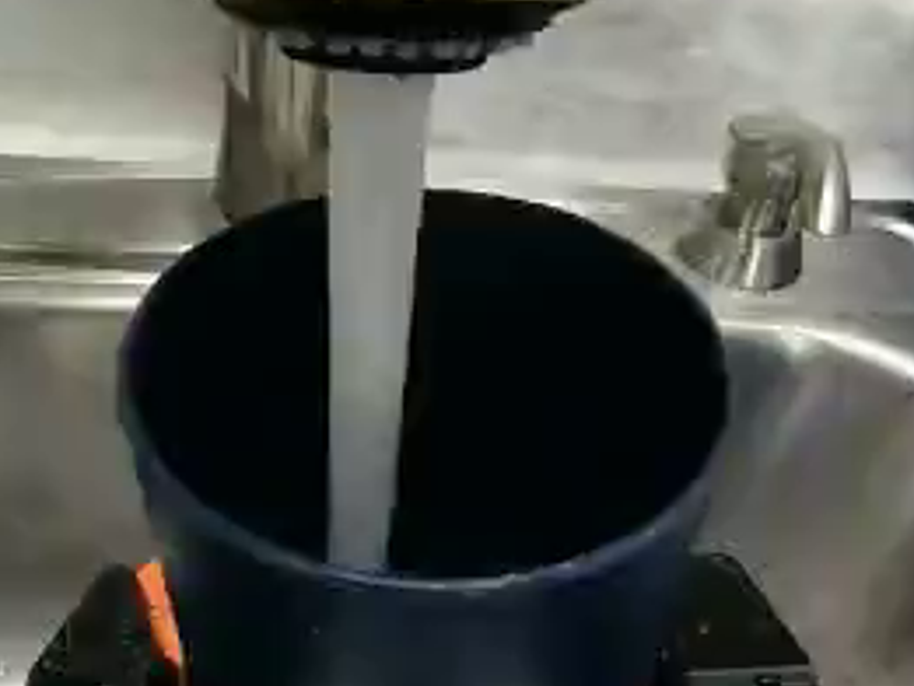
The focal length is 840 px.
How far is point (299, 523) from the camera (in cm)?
14.6
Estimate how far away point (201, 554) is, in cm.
8.6
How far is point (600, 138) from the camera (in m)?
0.408
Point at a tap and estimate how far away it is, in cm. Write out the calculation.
Position in the image: (768, 183)
Edge pixels: (740, 290), (811, 122)
Size in pixels = sqrt((811 - 740)^2 + (290 - 122)^2) = 182 px
Physical size ≈ 7.0 cm
Depth = focal length * physical size / size in pixels = 840 * 7.0 / 182 = 32.3 cm
